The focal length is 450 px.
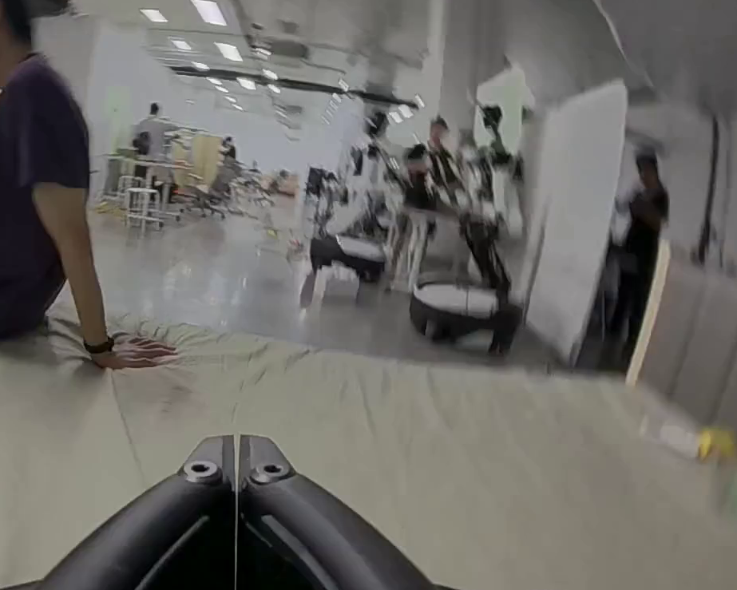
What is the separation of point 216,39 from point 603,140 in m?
5.995

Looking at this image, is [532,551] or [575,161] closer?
[532,551]

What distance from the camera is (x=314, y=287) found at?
12.028 ft

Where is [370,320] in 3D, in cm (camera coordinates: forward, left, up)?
(316.7, -2.0, -17.6)

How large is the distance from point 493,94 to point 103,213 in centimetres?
466.3

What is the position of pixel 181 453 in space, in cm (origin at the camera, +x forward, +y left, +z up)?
(51.2, 21.9, -20.4)

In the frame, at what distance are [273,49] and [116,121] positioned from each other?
2.795 m

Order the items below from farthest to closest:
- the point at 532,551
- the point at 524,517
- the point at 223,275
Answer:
the point at 223,275, the point at 524,517, the point at 532,551

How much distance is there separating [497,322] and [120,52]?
6762mm

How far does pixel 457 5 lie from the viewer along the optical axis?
5434mm

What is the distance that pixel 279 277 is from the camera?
12.662 ft

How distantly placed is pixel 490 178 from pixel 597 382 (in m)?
1.791

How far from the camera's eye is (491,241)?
2850 millimetres

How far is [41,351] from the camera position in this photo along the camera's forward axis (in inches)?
24.31

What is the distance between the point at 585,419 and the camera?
0.923m

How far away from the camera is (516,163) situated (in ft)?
8.820

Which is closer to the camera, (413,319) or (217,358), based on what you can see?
(217,358)

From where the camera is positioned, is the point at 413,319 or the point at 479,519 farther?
the point at 413,319

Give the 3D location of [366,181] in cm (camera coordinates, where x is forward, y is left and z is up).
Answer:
(396.8, -0.6, 99.3)

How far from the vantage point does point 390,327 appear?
10.193 feet

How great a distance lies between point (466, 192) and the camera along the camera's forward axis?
2.669 meters

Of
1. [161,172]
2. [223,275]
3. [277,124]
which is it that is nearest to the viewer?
[223,275]

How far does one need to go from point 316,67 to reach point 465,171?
4.707 m
